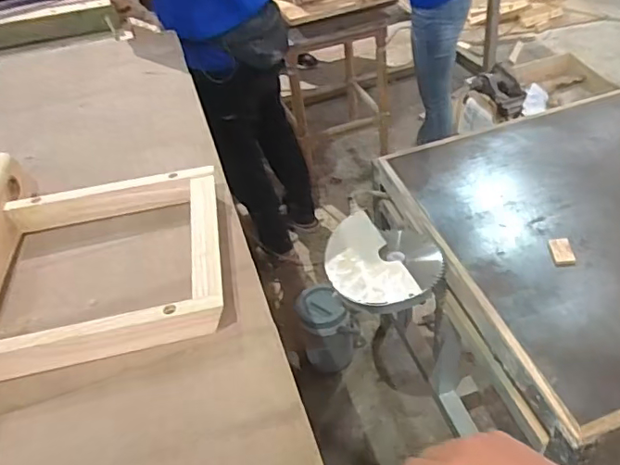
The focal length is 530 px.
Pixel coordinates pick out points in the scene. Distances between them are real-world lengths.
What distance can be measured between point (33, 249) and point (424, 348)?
1.12 m

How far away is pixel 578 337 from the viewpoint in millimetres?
907

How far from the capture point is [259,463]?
0.51 meters

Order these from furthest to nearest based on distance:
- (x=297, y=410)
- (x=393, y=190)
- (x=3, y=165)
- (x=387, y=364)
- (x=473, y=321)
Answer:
(x=387, y=364), (x=393, y=190), (x=473, y=321), (x=3, y=165), (x=297, y=410)

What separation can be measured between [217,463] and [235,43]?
4.013 feet

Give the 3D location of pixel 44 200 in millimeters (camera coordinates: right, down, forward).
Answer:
(-385, -42, 849)

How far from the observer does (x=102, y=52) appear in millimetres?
1346

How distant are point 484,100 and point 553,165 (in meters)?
0.41

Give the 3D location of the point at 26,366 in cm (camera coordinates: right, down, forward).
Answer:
(-31.5, 15.4, 63.0)

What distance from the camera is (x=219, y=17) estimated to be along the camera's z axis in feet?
5.11

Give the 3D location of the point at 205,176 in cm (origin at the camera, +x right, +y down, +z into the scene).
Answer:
(-15.0, -7.9, 82.5)

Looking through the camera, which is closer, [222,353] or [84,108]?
[222,353]

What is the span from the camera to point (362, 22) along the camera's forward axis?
222.3 cm

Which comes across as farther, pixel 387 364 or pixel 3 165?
pixel 387 364

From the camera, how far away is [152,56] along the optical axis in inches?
51.89

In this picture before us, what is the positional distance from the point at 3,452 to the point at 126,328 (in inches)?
6.75

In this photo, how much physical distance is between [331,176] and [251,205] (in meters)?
0.83

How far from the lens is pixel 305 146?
2.58 meters

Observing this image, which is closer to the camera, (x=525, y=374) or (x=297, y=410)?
(x=297, y=410)

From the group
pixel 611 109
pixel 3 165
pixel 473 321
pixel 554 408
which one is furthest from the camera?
pixel 611 109

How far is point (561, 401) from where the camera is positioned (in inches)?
31.81

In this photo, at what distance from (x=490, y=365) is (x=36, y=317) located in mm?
781

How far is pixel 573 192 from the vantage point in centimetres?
118.7
